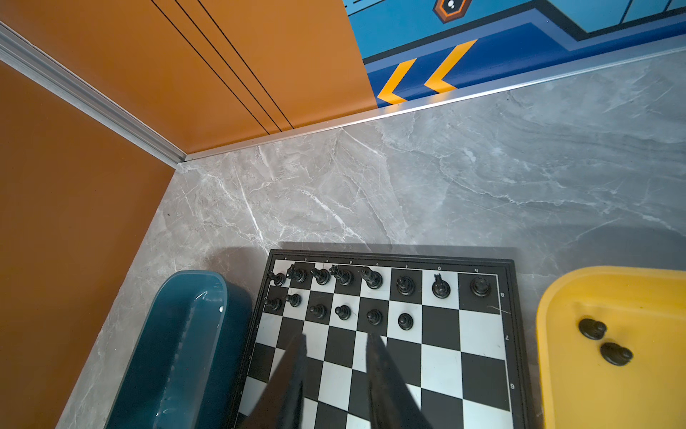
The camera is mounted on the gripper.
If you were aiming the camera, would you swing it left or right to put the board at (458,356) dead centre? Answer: right
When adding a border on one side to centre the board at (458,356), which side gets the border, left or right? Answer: right
